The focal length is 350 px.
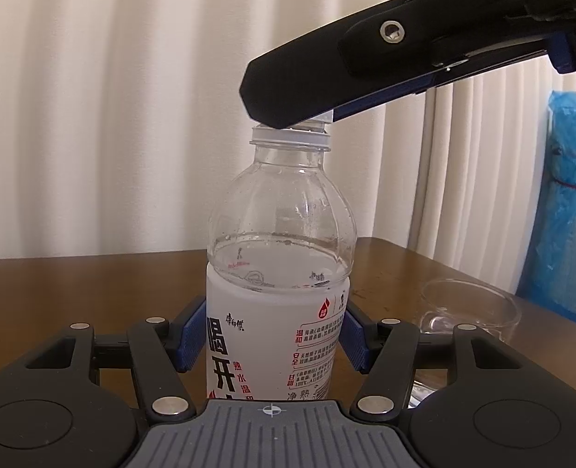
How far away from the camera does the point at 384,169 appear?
710 mm

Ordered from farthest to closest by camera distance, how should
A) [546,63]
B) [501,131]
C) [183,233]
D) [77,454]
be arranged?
[546,63] > [501,131] > [183,233] > [77,454]

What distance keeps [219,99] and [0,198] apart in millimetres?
355

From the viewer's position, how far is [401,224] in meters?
0.763

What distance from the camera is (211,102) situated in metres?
0.492

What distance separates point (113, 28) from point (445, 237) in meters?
0.781

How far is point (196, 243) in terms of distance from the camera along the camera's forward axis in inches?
21.27

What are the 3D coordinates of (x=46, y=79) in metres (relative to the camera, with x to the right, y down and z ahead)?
(-0.314, -0.202, 0.348)

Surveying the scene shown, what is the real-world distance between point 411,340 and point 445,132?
2.388ft

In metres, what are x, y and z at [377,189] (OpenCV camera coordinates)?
(0.188, -0.092, 0.715)

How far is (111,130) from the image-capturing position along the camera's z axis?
1.438 feet

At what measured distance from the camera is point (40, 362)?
6.9 cm

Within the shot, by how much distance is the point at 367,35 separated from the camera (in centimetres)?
6.3

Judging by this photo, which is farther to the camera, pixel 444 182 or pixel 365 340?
pixel 444 182

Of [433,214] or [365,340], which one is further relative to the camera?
[433,214]

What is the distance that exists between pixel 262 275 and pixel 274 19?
52.4cm

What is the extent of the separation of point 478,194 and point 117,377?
94.3 cm

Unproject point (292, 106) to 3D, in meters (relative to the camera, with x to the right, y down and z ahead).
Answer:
(0.001, -0.031, 0.083)

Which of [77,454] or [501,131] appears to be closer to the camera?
[77,454]

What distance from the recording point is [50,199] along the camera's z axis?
0.396 meters

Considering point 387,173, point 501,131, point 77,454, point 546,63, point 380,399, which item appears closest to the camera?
point 77,454

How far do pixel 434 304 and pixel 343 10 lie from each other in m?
0.526

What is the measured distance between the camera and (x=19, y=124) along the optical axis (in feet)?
1.151
